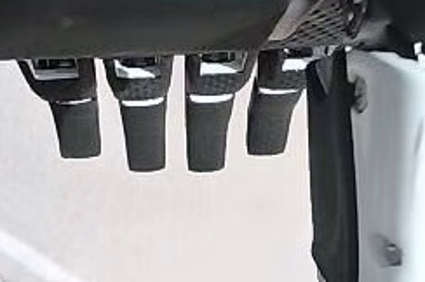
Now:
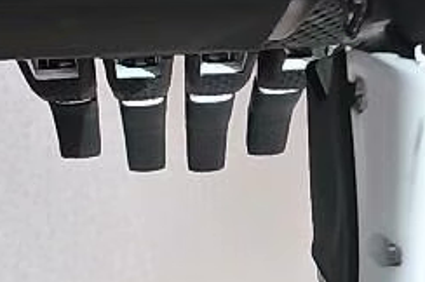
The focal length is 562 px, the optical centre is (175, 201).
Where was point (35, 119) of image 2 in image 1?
out of view
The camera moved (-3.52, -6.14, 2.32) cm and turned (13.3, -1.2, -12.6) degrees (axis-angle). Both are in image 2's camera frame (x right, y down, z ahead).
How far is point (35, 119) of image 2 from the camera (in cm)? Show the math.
Match in image 1: out of view, so can't triangulate
Depth ≈ 61.4 cm
